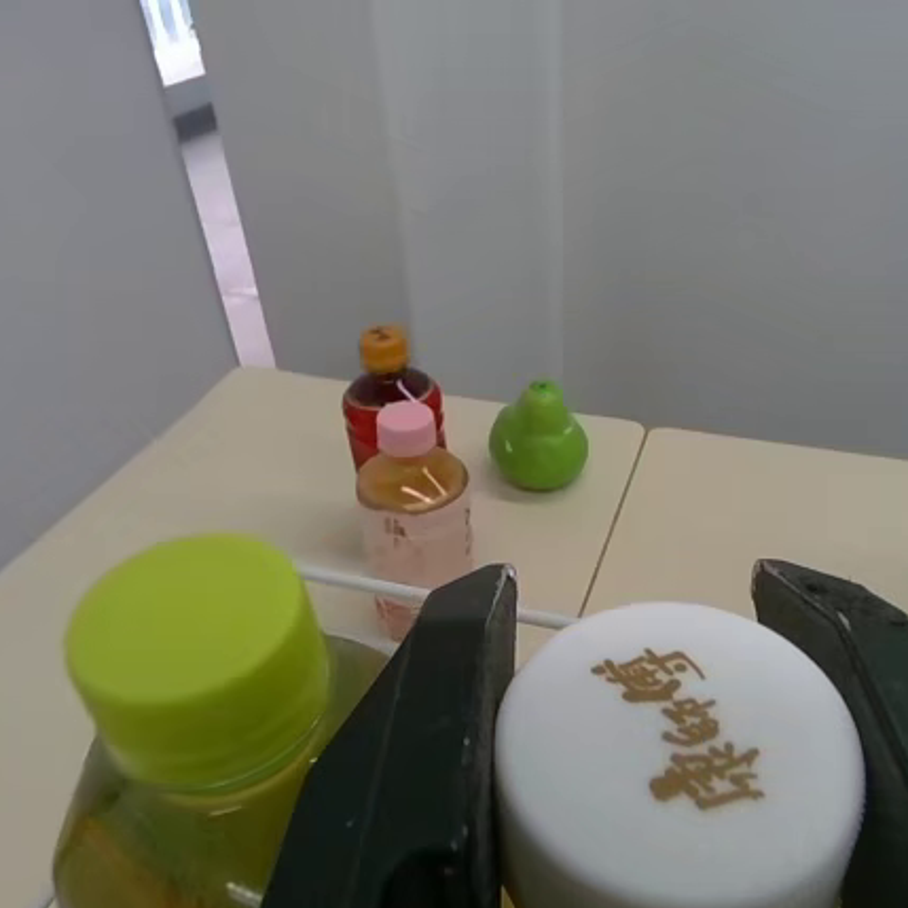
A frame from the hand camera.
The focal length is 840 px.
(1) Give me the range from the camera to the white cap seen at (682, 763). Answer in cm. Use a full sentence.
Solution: The white cap seen at (682, 763) appears at a camera distance of 6.8 cm.
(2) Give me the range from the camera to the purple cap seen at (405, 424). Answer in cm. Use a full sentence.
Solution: The purple cap seen at (405, 424) appears at a camera distance of 43.1 cm.
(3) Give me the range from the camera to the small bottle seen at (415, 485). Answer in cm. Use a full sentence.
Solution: The small bottle seen at (415, 485) appears at a camera distance of 43.2 cm.
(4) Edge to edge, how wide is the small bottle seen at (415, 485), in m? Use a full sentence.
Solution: From the image, the width of the small bottle seen at (415, 485) is estimated at 0.056 m.
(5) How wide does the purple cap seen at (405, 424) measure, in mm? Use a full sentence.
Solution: The real width of the purple cap seen at (405, 424) is roughly 29 mm.
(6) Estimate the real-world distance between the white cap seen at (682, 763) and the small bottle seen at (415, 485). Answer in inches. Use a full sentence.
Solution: The actual distance between the white cap seen at (682, 763) and the small bottle seen at (415, 485) is close to 14.8 in.
